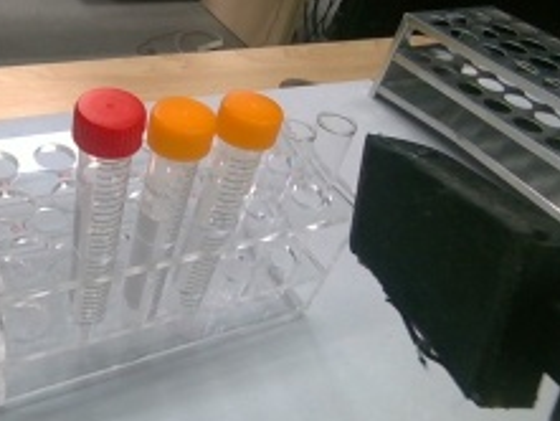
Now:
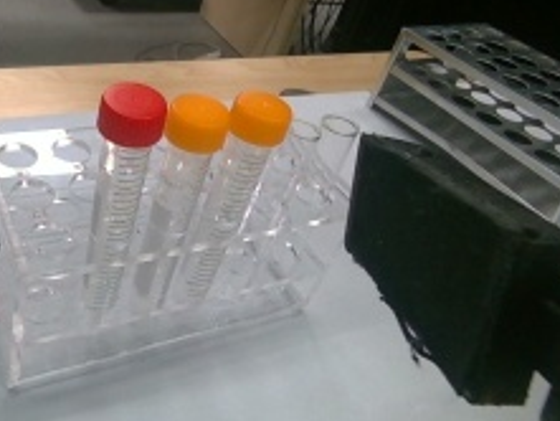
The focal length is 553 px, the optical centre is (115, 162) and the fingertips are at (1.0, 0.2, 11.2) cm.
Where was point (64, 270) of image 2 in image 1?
[47, 287]
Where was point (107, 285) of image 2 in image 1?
[94, 300]
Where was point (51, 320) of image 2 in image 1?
[37, 337]
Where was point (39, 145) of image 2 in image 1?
[20, 152]
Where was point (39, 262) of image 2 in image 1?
[21, 278]
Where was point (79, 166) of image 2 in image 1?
[63, 173]
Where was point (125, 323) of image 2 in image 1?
[116, 336]
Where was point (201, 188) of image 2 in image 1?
[189, 196]
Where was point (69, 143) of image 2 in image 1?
[53, 148]
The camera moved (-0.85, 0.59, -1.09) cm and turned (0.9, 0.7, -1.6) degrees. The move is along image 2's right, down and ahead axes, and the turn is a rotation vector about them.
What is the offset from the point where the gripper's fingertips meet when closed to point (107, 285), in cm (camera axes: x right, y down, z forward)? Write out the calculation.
Match in image 1: (94, 300)
Lens distortion: small
Without the rotation = (94, 300) rotated by (-0.9, -0.7, 1.6) degrees = (83, 309)
Disparity in x = 83 - 107 = -24 px
Pixels from centre = 83 - 115 = -32 px
Depth = (focal length × move right - pixels from centre × move ahead) / disparity = (553 × (-0.85) - (-32) × (-1.09)) / (-24) = (-470.05 - 34.88) / (-24) = -504.93 / (-24) = 21.0 cm
Right of the camera = (x - centre x) × depth / focal length = (107 - 115) × 21.0 / 553 = -0.3 cm
Down from the camera = (y - centre y) × depth / focal length = (285 - 162) × 21.0 / 553 = 4.7 cm
From the fingertips = (right, down, depth) - fingertips = (-0.3, 4.7, 21.0) - (1.0, 0.2, 11.2) = (-1.3, 4.5, 9.8) cm
Is that point where the fingertips would close? no
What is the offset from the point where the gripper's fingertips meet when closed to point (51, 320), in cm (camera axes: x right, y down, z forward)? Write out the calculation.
Match in image 1: (37, 337)
Lens distortion: small
Without the rotation = (37, 337) rotated by (-0.9, -0.7, 1.6) degrees = (25, 345)
Disparity in x = 25 - 51 = -26 px
Pixels from centre = 25 - 115 = -90 px
Depth = (focal length × move right - pixels from centre × move ahead) / disparity = (553 × (-0.85) - (-90) × (-1.09)) / (-26) = (-470.05 - 98.1) / (-26) = -568.15 / (-26) = 21.9 cm
Right of the camera = (x - centre x) × depth / focal length = (51 - 115) × 21.9 / 553 = -2.5 cm
Down from the camera = (y - centre y) × depth / focal length = (320 - 162) × 21.9 / 553 = 6.3 cm
From the fingertips = (right, down, depth) - fingertips = (-2.5, 6.3, 21.9) - (1.0, 0.2, 11.2) = (-3.5, 6.1, 10.7) cm
Is that point where the fingertips would close? no
